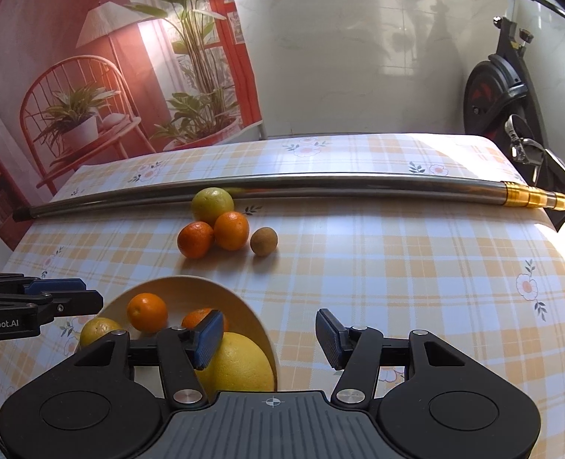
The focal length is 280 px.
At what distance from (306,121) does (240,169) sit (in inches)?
42.40

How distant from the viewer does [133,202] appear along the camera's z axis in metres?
0.35

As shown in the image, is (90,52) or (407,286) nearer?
(407,286)

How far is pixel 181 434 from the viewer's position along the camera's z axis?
41 millimetres

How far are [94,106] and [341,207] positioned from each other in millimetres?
895

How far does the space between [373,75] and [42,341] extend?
4.674 ft

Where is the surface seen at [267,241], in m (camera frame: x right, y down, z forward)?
(-0.013, 0.011, 0.253)

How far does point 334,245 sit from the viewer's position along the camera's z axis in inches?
10.18

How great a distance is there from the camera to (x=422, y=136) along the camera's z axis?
1.266ft

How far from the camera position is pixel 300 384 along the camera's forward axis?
17.5 centimetres

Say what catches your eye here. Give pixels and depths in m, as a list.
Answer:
- metal pole [357, 182]: 0.283 m
- large yellow citrus [242, 366]: 0.144 m
- green-yellow citrus [212, 205]: 0.279 m
- small brown fruit [264, 241]: 0.253 m

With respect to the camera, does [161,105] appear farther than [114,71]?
Yes

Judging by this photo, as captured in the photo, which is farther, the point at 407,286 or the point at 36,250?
the point at 36,250

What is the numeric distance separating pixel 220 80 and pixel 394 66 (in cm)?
78.0

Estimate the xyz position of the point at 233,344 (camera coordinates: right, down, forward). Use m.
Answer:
(-0.029, 0.069, 0.154)

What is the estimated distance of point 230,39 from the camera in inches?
34.29

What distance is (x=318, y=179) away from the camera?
29.3 centimetres

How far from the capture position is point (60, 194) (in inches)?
18.88
